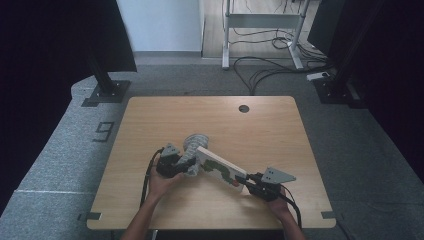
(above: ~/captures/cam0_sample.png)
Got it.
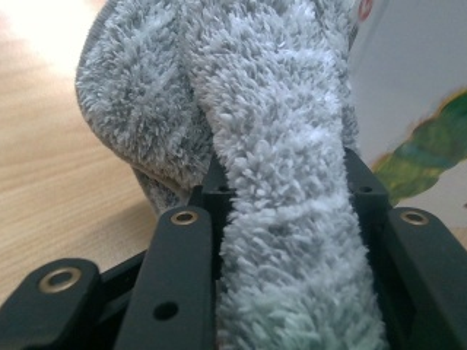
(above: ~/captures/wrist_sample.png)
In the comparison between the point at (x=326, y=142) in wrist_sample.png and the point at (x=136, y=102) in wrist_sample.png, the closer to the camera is the point at (x=326, y=142) in wrist_sample.png.
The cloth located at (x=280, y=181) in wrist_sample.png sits 0.069 m from the camera.
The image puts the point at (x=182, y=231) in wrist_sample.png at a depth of 0.070 m.
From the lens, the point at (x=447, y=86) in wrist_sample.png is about 0.095 m away.
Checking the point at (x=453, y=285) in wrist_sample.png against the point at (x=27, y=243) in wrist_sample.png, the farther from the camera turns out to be the point at (x=27, y=243) in wrist_sample.png.
